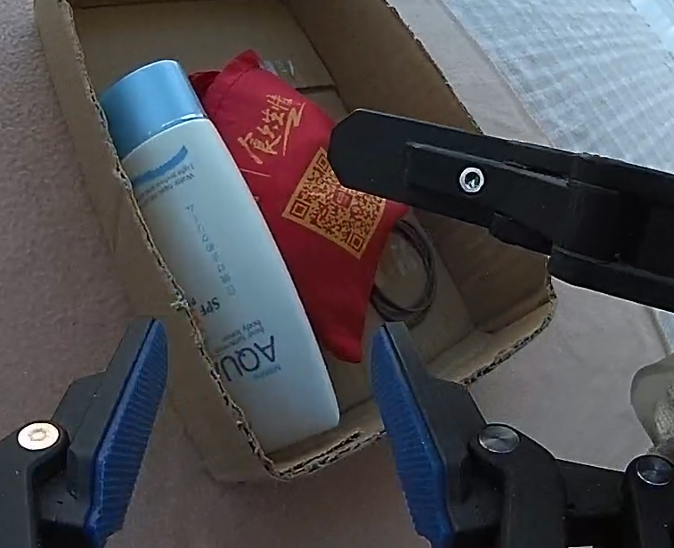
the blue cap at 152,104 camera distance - 18.3 cm.
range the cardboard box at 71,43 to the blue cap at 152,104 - 3.9 cm.
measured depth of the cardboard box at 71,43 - 16.9 cm.
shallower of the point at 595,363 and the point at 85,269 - The point at 85,269.
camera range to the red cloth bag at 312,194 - 20.6 cm.
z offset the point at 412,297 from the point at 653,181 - 19.9 cm.
